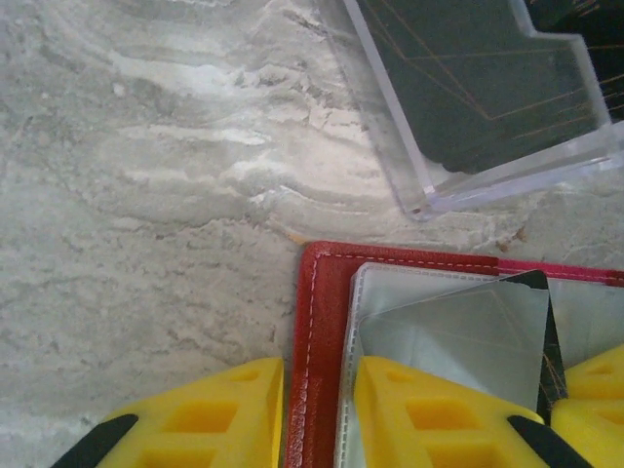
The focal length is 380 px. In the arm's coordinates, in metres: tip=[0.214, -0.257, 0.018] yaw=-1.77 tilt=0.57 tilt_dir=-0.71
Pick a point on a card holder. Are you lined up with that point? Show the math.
Card holder: pixel (327, 322)
Where the gripper would land: (319, 375)
Gap right in the picture ≈ 0.002 m
Gap up in the picture ≈ 0.014 m
Picture right, in the arm's axes = (cos(yaw), sin(yaw)) = (cos(-1.77), sin(-1.77)) = (-0.198, -0.980)
Picture up, in the arm's axes = (-sin(yaw), cos(yaw)) = (0.980, -0.198)
Move = gap right · picture right + gap up · picture up = 0.002 · (-0.198, -0.980) + 0.014 · (0.980, -0.198) = (0.013, -0.005) m
Goal = tip + move = (0.214, -0.257) + (0.013, -0.005) = (0.227, -0.262) m
Distance to move = √(0.013² + (-0.005)²) = 0.014 m
Lined up (within 0.02 m)? 0.014 < 0.02, so yes
